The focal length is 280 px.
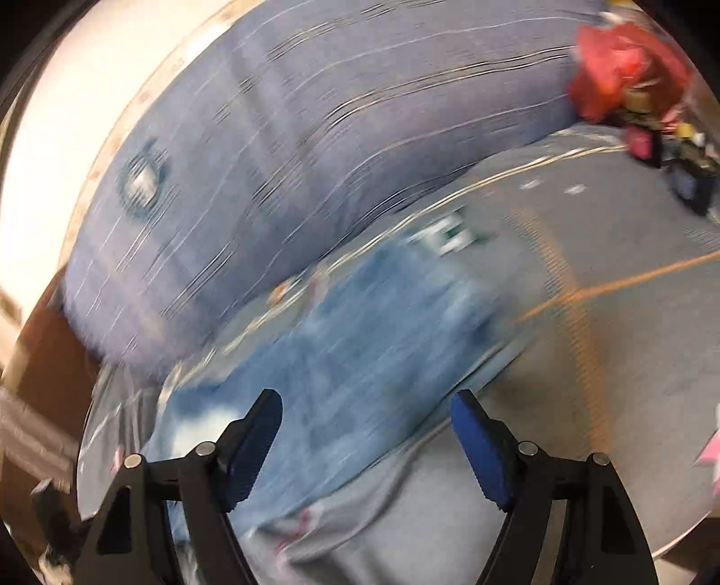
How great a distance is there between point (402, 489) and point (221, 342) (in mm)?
404

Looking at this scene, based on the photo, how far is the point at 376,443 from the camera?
16.0cm

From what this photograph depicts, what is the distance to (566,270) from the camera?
0.16 meters

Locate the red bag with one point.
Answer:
(625, 67)

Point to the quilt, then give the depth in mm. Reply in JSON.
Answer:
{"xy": [314, 134], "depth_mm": 300}

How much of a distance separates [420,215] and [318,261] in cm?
17.2

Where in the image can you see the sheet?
(607,360)

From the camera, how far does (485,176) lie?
0.29 m

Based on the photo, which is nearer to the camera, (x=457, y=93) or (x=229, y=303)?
(x=457, y=93)

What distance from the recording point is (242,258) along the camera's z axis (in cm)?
39.6

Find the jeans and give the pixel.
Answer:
(351, 360)

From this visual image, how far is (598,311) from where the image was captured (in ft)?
0.44

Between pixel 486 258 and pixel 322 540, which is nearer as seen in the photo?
pixel 322 540

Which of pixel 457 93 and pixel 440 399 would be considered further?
pixel 457 93

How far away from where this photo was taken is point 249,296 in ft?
1.45

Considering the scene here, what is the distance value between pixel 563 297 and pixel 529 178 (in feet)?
0.55

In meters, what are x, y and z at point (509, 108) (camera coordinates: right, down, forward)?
(0.205, -0.291, 0.266)

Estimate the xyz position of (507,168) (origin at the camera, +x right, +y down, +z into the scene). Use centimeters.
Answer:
(17.8, -18.2, 27.3)

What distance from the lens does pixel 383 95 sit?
0.27m

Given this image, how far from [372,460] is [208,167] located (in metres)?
0.42

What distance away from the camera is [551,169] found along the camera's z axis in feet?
0.73
